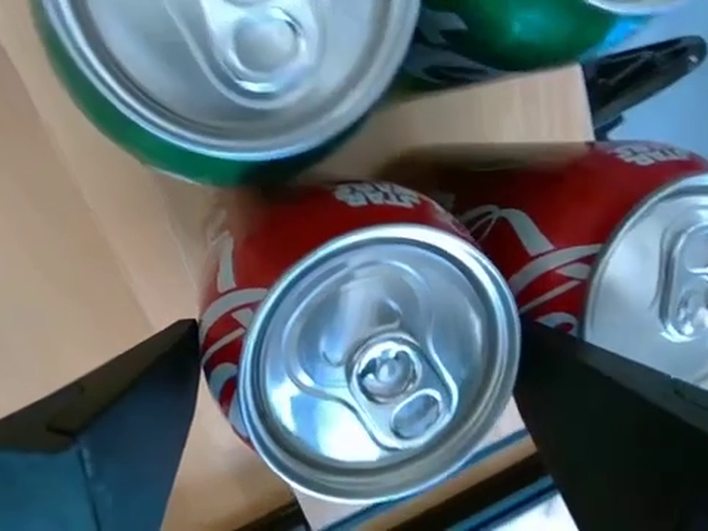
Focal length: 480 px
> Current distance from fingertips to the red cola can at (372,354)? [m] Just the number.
0.024
